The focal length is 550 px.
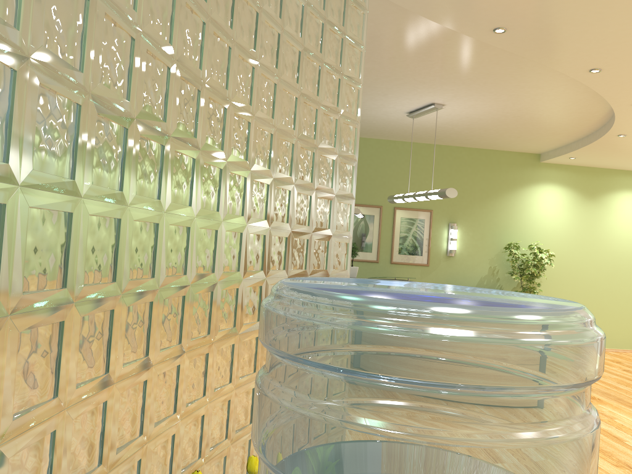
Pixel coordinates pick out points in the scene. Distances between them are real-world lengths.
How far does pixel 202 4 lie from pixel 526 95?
5774mm

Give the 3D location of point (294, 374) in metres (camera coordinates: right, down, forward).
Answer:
(-0.02, 0.11, 0.43)

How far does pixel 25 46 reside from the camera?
0.84m

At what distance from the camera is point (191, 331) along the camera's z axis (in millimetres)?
1640

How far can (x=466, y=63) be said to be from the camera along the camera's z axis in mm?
5566

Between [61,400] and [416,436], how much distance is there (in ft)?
2.83

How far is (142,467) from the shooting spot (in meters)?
1.40

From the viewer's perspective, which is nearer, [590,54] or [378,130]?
[590,54]

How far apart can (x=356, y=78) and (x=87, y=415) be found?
218 centimetres

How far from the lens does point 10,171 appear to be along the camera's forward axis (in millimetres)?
822

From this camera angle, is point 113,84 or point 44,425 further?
point 113,84

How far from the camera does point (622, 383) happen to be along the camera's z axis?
7322 millimetres

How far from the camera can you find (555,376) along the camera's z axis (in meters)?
0.38

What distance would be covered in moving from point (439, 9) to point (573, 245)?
7.27m

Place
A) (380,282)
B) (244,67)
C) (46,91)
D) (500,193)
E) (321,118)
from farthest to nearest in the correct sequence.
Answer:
(500,193) → (321,118) → (244,67) → (46,91) → (380,282)

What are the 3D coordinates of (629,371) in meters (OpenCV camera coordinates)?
(4.70, 2.02, 8.19)

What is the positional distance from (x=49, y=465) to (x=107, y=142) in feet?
2.06

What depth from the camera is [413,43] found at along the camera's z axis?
202 inches

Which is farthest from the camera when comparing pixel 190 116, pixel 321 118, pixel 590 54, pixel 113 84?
pixel 590 54

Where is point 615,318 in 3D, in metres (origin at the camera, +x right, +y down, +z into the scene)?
(5.51, 1.49, 10.06)

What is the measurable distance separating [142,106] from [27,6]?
0.44m

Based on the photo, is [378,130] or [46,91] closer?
[46,91]

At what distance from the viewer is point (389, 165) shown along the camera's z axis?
9615 millimetres
